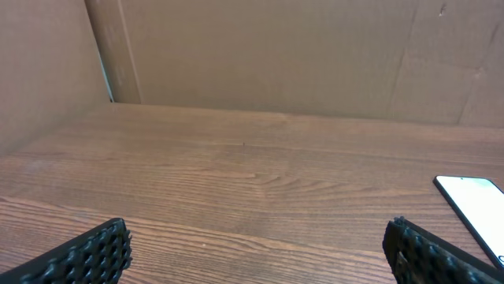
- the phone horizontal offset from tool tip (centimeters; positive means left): -29
